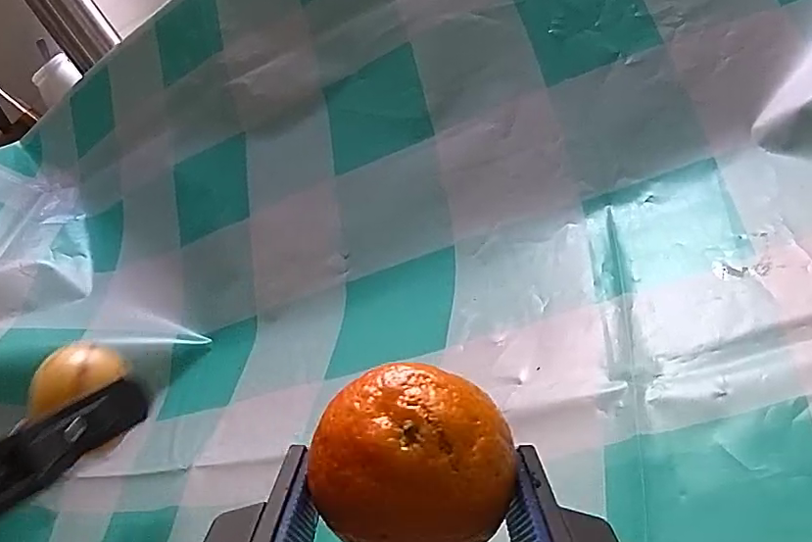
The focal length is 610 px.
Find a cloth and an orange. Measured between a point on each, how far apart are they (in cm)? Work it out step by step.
Cloth: pixel (736, 105), depth ≈ 20.2 cm
Orange: pixel (408, 454), depth ≈ 9.8 cm
Difference in the image plane ≈ 16.6 cm
Depth difference = 20.2 − 9.8 = 10.4 cm
Straight-line distance = √(difference in the image plane² + depth difference²) = √(16.6² + 10.4²) = 19.6 cm
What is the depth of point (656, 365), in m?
0.161
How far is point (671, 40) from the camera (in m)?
0.219
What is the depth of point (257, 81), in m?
0.317
